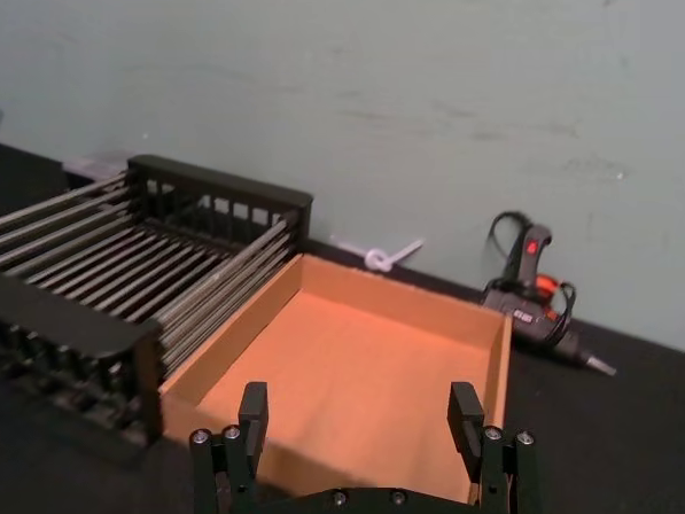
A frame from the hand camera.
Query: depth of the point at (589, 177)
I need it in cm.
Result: Roughly 41 cm from the viewpoint.
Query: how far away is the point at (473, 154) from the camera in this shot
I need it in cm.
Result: Around 44 cm.
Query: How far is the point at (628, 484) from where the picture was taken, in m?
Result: 0.30 m, roughly.
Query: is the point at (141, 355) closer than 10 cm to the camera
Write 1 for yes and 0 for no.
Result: 0
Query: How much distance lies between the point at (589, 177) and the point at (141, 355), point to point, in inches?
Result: roughly 15 in
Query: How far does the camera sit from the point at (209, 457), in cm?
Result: 15 cm, roughly.
